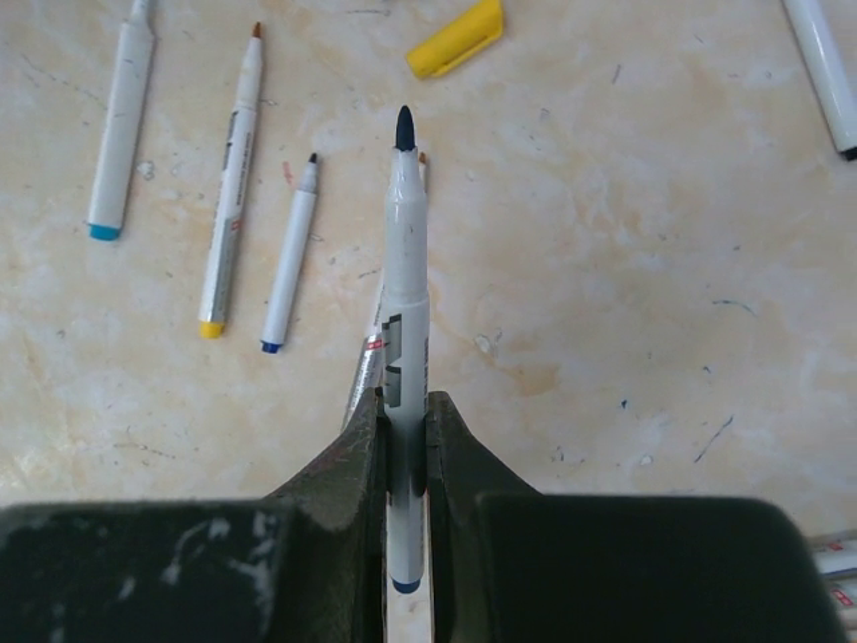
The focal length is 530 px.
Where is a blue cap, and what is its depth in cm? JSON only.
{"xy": [102, 233], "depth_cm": 23.3}
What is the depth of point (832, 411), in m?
0.208
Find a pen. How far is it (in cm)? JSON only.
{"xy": [281, 298], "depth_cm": 22.5}
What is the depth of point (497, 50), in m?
0.211
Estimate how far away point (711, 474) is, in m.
0.217
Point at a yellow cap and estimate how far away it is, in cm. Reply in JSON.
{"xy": [477, 27], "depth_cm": 20.2}
